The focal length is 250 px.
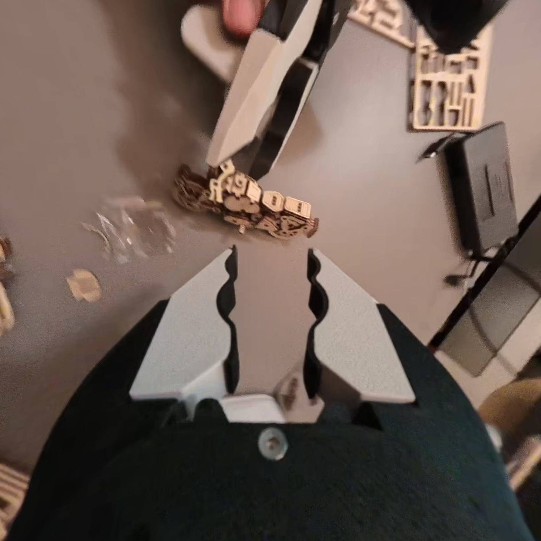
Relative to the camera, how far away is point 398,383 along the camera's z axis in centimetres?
6.4

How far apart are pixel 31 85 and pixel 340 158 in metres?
0.261

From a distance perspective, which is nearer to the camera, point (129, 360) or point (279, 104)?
point (129, 360)

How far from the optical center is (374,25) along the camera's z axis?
0.232 meters

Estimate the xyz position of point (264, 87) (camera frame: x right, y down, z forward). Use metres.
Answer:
(-0.003, -0.092, 0.125)

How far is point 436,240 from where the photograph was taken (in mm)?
295

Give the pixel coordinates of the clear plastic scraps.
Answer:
(128,228)

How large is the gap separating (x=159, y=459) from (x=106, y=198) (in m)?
0.228

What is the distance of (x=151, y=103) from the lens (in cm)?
21.1

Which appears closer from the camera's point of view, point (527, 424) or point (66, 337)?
point (527, 424)

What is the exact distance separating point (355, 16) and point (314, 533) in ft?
1.115

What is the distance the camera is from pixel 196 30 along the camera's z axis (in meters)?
0.130

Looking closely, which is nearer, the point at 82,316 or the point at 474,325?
the point at 82,316

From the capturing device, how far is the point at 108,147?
21.0cm

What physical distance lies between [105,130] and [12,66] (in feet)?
0.227

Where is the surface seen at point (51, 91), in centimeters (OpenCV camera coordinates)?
(-16.9, -13.9, 19.6)

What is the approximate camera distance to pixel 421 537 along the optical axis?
0.127ft

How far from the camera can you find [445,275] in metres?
0.307
